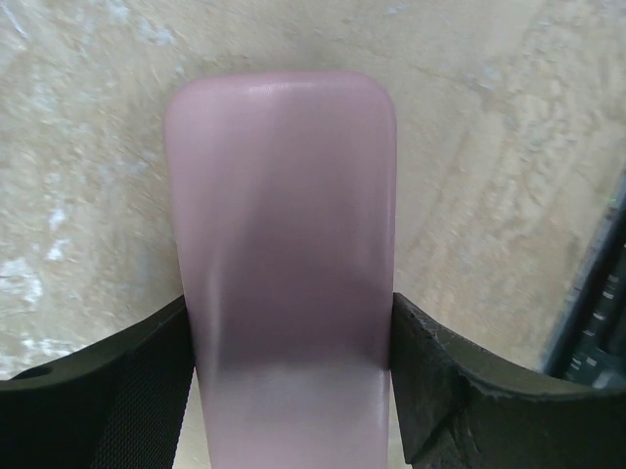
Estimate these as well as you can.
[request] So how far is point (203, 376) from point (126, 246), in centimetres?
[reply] Approximately 5.5 cm.
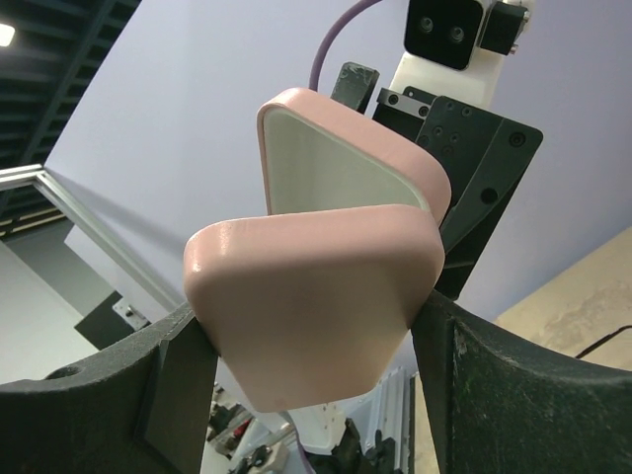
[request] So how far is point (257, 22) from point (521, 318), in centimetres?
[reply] Approximately 68.6 cm.
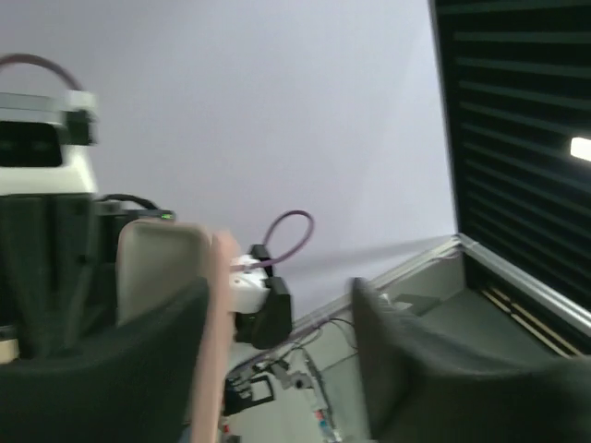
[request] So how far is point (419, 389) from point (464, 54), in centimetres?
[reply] Approximately 291.9 cm.
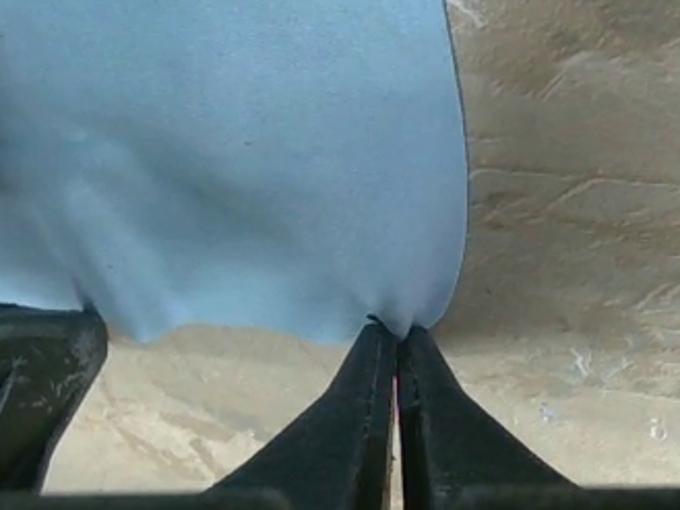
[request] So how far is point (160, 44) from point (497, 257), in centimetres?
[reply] Approximately 6.0 cm.
